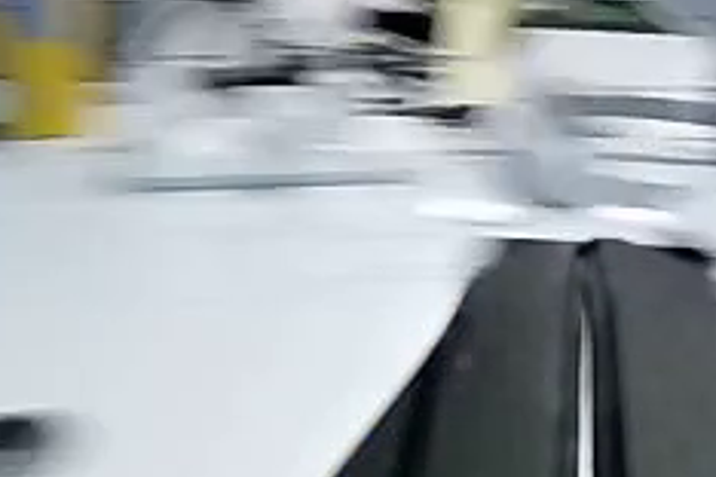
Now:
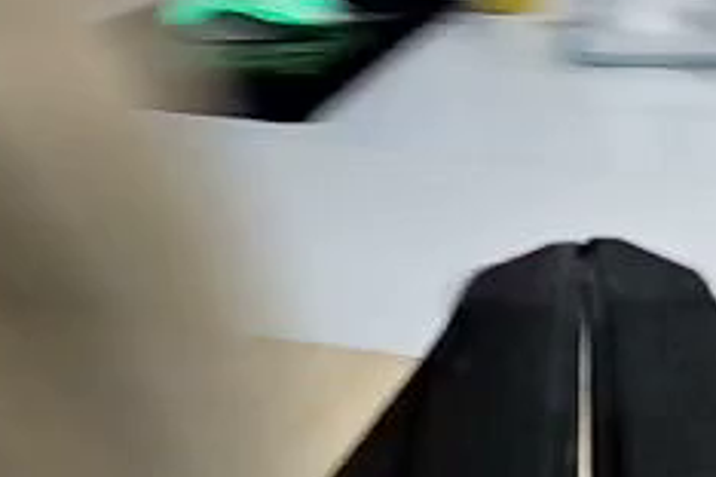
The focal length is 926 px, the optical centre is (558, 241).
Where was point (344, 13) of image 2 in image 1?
out of view
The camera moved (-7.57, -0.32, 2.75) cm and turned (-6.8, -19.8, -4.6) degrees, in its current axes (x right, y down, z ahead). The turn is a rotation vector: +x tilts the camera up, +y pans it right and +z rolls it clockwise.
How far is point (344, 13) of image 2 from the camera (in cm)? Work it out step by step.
In image 1: out of view, so can't triangulate
Depth ≈ 78.4 cm
